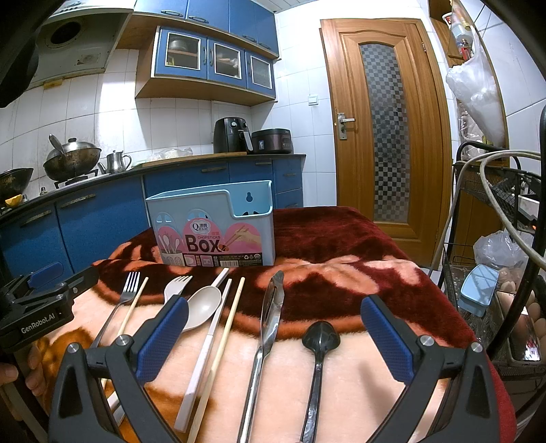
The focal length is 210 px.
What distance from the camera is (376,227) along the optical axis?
386 mm

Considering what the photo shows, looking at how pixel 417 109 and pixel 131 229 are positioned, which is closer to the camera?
pixel 131 229

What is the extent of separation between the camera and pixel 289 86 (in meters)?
1.418

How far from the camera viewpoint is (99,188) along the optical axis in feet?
1.793

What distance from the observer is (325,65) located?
1175 millimetres

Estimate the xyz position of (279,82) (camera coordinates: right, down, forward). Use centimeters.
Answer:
(5.2, -132.4, 144.5)

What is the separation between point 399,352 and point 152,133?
58.82 inches

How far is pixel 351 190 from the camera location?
1.281 meters

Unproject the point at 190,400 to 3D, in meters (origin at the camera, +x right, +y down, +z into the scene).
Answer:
(-0.054, 0.107, 0.097)

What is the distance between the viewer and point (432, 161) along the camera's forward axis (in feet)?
3.261

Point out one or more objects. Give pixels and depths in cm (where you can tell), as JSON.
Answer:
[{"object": "steel fork", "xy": [128, 290], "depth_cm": 22.7}, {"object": "white fork", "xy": [176, 286], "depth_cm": 22.4}, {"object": "black wire rack", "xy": [501, 185]}, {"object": "steel knife", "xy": [271, 317], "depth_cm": 17.7}, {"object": "beige spoon", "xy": [203, 307], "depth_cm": 18.4}, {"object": "black spoon", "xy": [321, 337], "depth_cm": 14.1}]

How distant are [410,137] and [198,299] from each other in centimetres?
143.4

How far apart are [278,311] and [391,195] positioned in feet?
4.325

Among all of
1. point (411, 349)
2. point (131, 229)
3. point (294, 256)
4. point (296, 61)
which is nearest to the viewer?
point (411, 349)

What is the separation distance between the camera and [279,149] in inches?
57.33

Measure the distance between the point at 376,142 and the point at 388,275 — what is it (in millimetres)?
1216

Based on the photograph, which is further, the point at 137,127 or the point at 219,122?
the point at 219,122

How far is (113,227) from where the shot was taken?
0.618 metres
